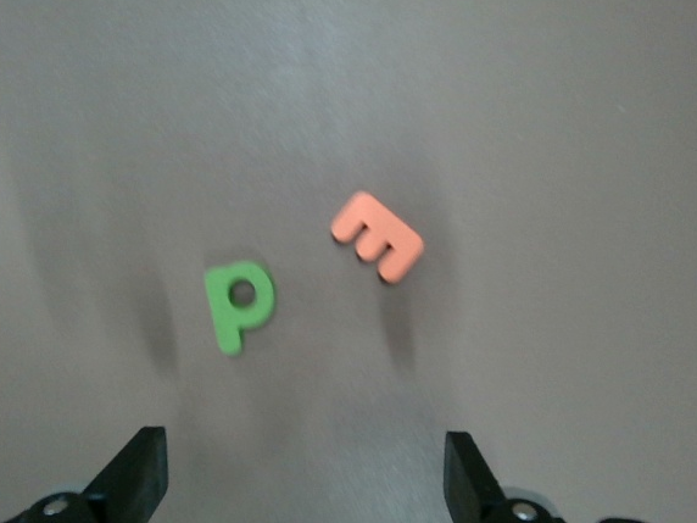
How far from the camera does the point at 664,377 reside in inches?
7.65

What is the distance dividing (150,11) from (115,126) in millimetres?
43

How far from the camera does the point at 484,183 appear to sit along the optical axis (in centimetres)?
18.4

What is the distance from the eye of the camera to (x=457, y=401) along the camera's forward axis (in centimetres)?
18.9

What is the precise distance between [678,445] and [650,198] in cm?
10.4

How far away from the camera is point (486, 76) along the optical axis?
0.593ft

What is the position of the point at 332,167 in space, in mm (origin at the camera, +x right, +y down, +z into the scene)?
(-6, -35, 179)

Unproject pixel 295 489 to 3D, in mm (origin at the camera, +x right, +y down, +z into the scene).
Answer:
(-21, 92, 187)

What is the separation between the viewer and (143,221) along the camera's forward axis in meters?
0.18

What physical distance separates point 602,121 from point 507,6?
5.7 cm

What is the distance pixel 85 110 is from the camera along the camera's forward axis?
17.2cm

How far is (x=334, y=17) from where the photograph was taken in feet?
0.58

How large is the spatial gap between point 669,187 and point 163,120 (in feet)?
0.65

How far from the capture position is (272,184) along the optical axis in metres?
0.18

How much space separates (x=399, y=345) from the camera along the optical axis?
0.19 metres

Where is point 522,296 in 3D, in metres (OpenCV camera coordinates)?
(0.069, 0.014, 0.188)

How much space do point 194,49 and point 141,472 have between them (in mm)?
144

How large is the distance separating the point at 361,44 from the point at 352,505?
180mm
